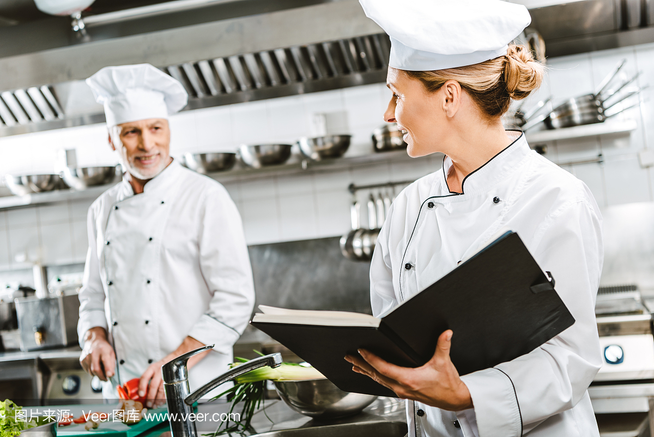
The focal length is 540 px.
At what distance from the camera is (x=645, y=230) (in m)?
2.93

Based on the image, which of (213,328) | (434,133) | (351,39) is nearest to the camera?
(434,133)

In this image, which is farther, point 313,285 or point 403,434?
point 313,285

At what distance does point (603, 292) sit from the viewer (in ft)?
9.65

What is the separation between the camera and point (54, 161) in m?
3.81

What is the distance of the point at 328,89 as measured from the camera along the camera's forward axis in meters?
3.03

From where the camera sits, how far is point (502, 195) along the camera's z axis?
1012 millimetres

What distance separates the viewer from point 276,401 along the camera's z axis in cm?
152

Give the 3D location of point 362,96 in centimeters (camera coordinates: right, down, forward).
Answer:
(22, -74, 330)

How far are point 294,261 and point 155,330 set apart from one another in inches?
62.8

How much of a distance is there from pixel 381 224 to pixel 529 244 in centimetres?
228

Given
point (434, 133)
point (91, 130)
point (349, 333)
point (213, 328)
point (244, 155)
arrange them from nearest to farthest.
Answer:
1. point (349, 333)
2. point (434, 133)
3. point (213, 328)
4. point (244, 155)
5. point (91, 130)

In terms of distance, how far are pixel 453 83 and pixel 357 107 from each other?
7.70 feet

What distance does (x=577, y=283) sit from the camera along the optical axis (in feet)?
2.89

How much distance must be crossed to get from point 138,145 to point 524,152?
1401mm

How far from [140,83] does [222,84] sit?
1109 millimetres

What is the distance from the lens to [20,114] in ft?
10.8

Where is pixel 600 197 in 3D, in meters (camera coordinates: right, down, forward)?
(1.51, -0.12, 3.00)

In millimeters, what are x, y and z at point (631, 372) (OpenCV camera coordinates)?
(1259, 637, 2240)

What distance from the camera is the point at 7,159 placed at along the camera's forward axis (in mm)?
3912

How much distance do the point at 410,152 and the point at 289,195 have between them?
238 centimetres

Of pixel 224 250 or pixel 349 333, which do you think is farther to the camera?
pixel 224 250

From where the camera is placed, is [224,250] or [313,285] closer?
[224,250]
